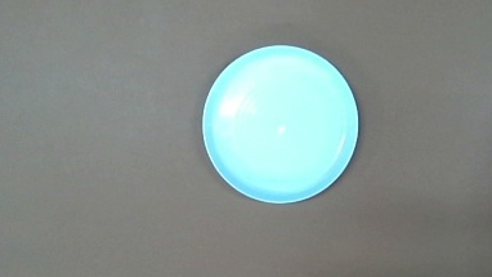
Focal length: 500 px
Before I do anything, I need to know how wide the light blue plate is. A rough figure will do. Answer: 19 cm.
